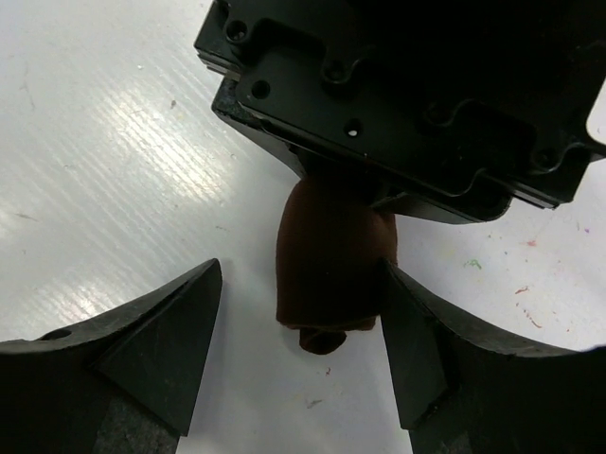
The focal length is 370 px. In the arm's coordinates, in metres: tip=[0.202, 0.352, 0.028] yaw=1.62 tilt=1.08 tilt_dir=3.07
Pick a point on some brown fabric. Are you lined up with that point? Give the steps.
Brown fabric: pixel (333, 238)
Where the gripper would land if lowered straight down: (297, 271)
Error right in the picture ≈ 0.011 m
Error up in the picture ≈ 0.010 m
Picture right, in the arm's axes = (cos(yaw), sin(yaw)) = (cos(1.62), sin(1.62)) = (-0.049, 0.999)
Picture up, in the arm's axes = (-sin(yaw), cos(yaw)) = (-0.999, -0.049)
Move = error right × picture right + error up × picture up = 0.011 × (-0.049, 0.999) + 0.010 × (-0.999, -0.049) = (-0.011, 0.010) m
Goal = tip + move = (0.202, 0.352) + (-0.011, 0.010) = (0.191, 0.362) m
Distance to move = √((-0.011)² + 0.010²) = 0.015 m
Lined up (within 0.02 m)? 0.015 < 0.02, so yes
